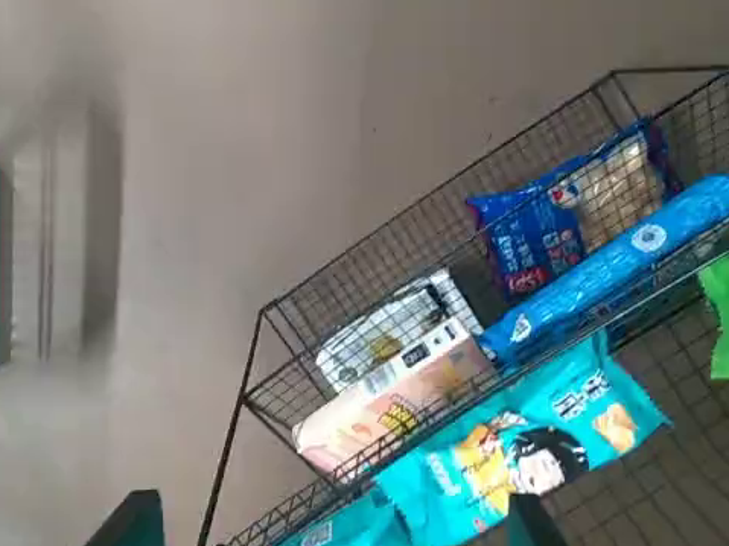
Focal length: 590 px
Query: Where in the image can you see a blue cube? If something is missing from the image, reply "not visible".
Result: not visible
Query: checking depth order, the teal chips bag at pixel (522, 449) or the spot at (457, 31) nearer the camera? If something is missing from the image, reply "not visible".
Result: teal chips bag at pixel (522, 449)
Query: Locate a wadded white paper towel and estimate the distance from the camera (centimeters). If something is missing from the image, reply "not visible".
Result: not visible
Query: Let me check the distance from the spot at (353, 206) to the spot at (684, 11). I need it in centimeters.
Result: 37.5
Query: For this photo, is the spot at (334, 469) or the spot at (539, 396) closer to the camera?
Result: spot at (539, 396)
